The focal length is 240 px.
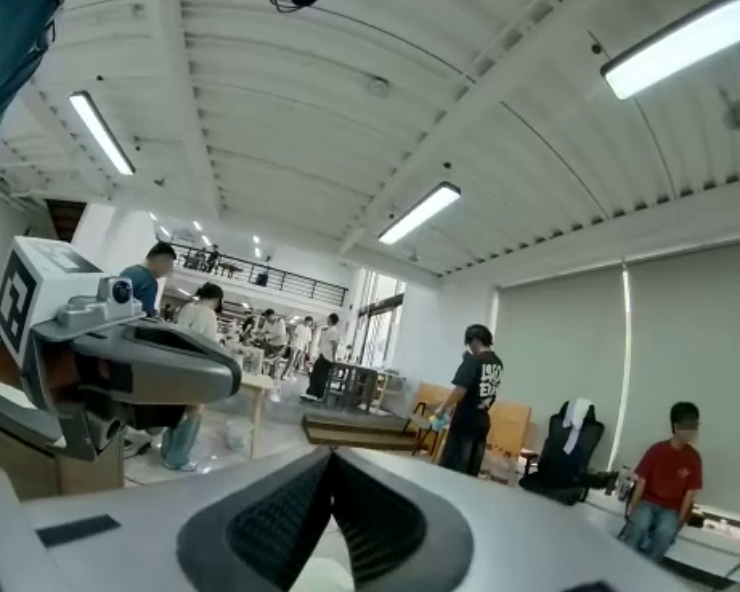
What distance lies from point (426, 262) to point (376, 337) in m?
1.699

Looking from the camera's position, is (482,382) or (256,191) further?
(256,191)

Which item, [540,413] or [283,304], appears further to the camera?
[283,304]

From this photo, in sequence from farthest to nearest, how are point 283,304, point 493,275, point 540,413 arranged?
1. point 283,304
2. point 493,275
3. point 540,413

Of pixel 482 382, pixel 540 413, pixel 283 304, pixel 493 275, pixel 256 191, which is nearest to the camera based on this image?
pixel 482 382

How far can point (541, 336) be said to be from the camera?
8.542 feet

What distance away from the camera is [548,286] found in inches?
106.07

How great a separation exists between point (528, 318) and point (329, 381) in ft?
10.227

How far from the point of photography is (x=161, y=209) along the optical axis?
8.917 ft

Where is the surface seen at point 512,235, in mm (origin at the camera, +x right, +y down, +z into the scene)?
(1675, -747, 2715)

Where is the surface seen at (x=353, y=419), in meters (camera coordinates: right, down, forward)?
(-0.210, 1.832, 3.300)

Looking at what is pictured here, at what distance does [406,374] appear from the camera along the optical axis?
4.381 meters

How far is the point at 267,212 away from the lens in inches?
124.86

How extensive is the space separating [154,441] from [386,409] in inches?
146.46

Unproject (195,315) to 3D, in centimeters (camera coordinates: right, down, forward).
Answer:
(-128.1, 10.5, 151.2)

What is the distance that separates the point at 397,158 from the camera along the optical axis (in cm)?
203.6

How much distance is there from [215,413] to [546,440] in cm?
389.0

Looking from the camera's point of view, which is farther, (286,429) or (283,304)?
(283,304)

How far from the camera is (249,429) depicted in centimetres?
204.2

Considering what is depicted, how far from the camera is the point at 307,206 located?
2.933 metres

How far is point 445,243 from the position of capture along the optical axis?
325.3 cm

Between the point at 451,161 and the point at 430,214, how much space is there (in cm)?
48.1

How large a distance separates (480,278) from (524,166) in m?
1.963
